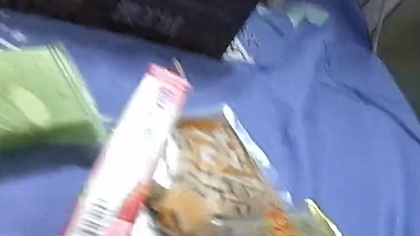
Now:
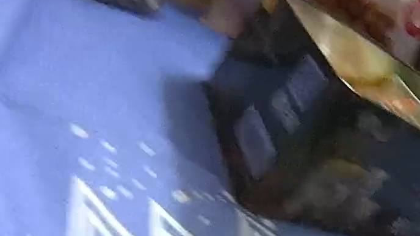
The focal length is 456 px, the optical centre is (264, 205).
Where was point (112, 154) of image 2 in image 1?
out of view
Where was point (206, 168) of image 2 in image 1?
out of view
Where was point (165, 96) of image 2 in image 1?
out of view
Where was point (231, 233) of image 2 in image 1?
out of view
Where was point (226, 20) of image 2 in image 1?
out of view
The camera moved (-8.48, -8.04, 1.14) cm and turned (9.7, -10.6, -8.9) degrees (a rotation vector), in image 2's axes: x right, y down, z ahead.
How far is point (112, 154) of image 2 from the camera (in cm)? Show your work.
In image 1: out of view, so can't triangulate
Depth: about 20.0 cm
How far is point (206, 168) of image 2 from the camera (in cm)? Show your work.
In image 1: out of view, so can't triangulate
Depth: about 24.0 cm
